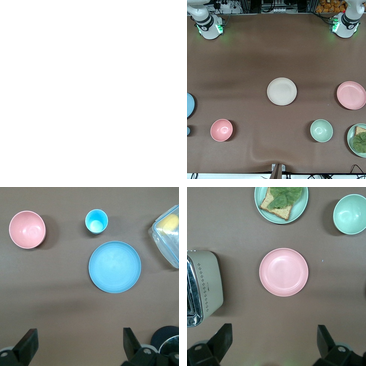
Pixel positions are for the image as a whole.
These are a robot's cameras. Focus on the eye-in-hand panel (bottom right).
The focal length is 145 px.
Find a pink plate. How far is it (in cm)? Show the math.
Pixel: (283, 272)
Endpoints: (259, 272), (308, 272)
Span in pixels = 308 - 259 = 49 px
Real span ~ 20.2 cm
Distance from the camera = focal length * real span / span in pixels = 145 * 20.2 / 49 = 59.8 cm
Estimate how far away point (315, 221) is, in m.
0.566
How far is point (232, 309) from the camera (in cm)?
64.5
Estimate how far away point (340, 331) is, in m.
0.648
